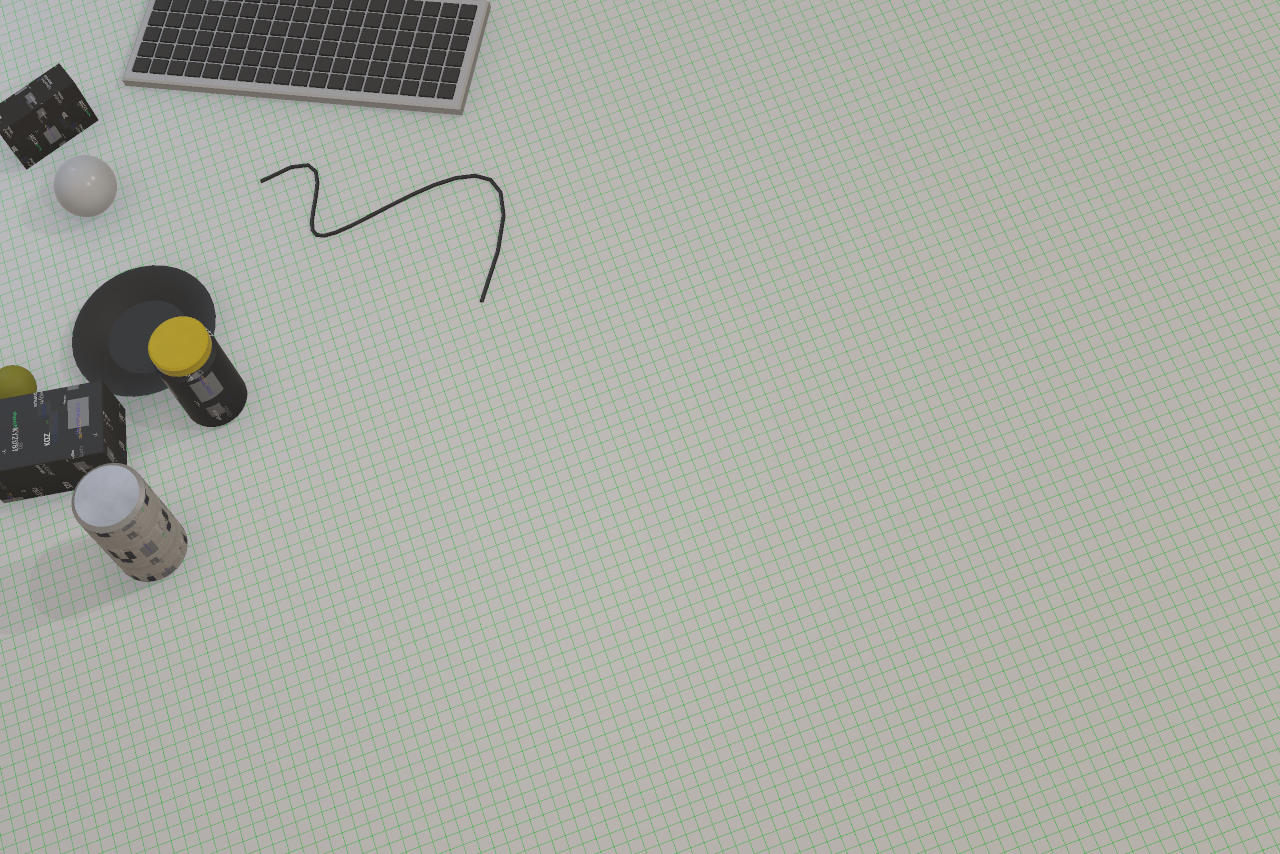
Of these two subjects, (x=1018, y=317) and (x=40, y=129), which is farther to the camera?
(x=40, y=129)

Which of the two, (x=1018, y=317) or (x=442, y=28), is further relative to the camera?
(x=442, y=28)

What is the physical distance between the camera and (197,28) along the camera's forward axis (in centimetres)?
225.5

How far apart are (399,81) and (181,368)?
40.4 cm

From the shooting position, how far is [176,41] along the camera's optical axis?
7.390ft

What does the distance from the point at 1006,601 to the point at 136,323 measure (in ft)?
2.837

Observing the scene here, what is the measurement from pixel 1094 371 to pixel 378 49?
0.778 meters

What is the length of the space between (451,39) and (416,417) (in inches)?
16.18

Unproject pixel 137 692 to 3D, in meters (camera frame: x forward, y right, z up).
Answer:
(1.961, -0.444, -0.235)

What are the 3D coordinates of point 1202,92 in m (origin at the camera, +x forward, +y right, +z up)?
(2.075, 0.526, 0.313)

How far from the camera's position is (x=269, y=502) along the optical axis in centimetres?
202.5

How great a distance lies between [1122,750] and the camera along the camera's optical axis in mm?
1816

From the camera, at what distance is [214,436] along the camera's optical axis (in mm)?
2063

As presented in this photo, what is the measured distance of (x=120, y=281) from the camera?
213.3 cm

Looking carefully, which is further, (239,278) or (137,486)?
(239,278)

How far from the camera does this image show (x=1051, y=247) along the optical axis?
2026mm

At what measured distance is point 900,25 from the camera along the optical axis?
215.5 cm
